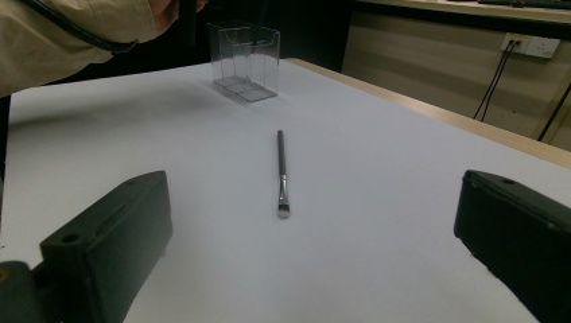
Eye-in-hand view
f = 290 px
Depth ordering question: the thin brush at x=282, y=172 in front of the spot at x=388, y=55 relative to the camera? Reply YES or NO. YES
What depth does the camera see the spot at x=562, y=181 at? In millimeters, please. 307
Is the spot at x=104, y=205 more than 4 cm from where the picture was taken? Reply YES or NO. YES
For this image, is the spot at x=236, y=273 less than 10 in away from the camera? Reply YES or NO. YES
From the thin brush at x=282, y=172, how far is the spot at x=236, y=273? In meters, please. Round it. 0.12
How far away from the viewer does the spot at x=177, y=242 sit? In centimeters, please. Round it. 23
